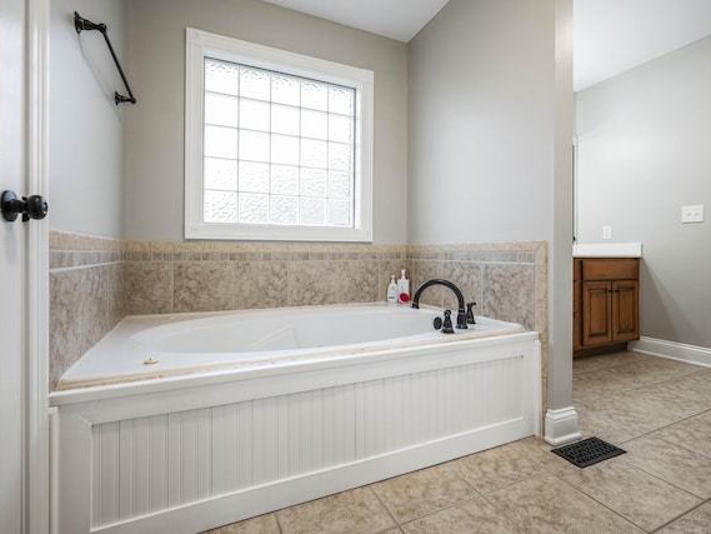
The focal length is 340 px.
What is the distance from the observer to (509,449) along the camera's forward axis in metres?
1.53

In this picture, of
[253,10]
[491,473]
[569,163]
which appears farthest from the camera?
[253,10]

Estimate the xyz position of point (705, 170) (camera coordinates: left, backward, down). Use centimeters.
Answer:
(-265, -262, -73)

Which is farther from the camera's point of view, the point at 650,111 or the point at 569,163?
the point at 650,111

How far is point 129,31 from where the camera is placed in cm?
187

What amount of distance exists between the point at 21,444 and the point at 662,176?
407 cm

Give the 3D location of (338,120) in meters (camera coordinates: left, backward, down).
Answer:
(0.13, -2.50, -1.06)

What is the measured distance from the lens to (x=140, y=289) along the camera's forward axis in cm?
189

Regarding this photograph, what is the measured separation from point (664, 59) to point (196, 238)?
3897 millimetres

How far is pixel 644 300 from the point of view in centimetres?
305

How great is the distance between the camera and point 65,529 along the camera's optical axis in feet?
2.95

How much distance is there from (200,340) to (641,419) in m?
2.30

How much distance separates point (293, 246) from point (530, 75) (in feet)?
5.27

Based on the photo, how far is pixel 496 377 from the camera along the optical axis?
5.12 feet

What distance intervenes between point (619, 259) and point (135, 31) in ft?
12.4

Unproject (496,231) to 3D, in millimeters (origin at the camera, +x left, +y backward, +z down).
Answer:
(-771, -1882, -191)

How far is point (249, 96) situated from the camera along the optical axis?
2.23m

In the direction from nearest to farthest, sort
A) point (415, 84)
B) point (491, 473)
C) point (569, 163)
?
point (491, 473) < point (569, 163) < point (415, 84)

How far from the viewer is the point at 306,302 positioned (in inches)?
89.8

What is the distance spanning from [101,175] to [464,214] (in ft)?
6.10

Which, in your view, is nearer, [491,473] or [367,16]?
[491,473]

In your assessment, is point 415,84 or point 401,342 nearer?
point 401,342

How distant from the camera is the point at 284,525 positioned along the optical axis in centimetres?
108
